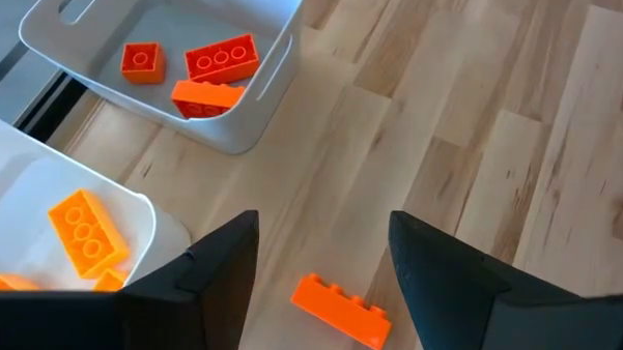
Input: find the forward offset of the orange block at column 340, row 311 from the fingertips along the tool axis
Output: ~7.7cm.
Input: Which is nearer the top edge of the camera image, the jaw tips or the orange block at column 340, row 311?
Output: The jaw tips.
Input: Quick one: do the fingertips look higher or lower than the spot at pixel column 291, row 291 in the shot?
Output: Higher.
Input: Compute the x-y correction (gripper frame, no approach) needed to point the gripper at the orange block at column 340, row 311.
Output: 1.7cm right; 10.6cm down.
